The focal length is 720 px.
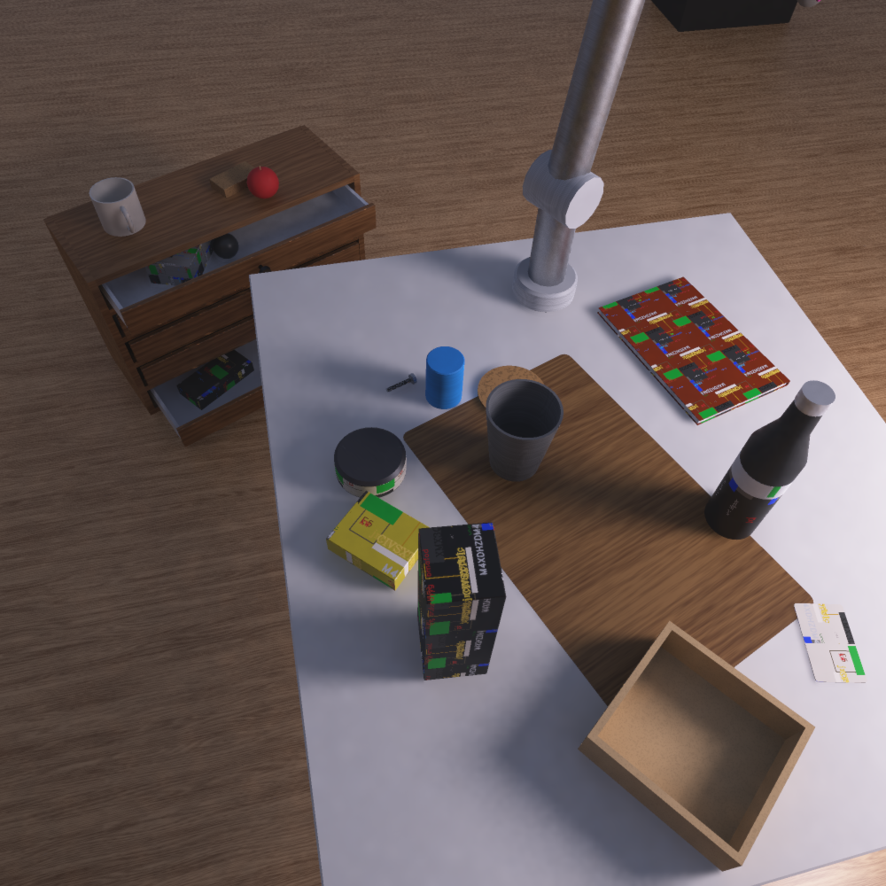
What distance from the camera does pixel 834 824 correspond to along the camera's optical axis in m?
0.67

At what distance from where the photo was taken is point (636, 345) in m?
1.00

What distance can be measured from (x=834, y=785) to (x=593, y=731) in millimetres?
244

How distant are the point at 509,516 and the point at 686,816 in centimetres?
35.0

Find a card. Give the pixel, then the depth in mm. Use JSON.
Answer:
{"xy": [829, 643], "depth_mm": 768}

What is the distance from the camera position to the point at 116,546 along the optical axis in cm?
160.3

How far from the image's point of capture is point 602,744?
2.151ft

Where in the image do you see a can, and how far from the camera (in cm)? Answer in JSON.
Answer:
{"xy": [370, 462], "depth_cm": 84.3}

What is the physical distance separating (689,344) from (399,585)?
536mm

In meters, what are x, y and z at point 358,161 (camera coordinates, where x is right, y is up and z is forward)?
(-0.291, 0.967, 2.480)

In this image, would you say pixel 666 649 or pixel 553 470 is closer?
pixel 666 649

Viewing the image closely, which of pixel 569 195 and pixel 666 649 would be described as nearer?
pixel 666 649

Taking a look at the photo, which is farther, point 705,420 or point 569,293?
point 569,293

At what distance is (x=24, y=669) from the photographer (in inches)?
56.63

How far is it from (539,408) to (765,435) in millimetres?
249

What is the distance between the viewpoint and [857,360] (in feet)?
6.60

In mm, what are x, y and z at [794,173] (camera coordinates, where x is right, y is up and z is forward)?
(1230, 945, 2527)

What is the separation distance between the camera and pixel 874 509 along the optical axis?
2.855ft

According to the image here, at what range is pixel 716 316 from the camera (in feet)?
3.42
